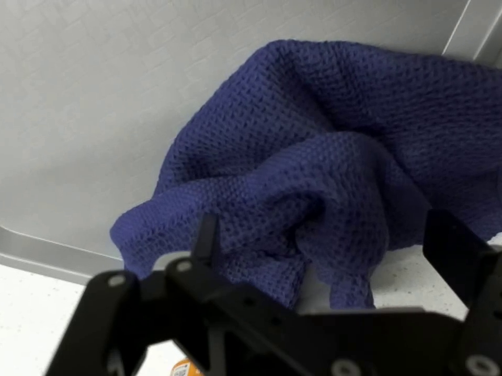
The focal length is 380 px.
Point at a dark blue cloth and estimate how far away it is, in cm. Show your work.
Location: (353, 134)
Edge pixels: (311, 262), (346, 42)
Apparent size = sqrt((346 - 311)**2 + (262 - 42)**2) = 223 px
Physical size ~ 11.8 cm
Depth = focal length * physical size / apparent size = 380 * 11.8 / 223 = 20.1 cm
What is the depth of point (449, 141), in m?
0.203
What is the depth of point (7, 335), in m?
0.343
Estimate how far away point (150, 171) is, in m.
0.251
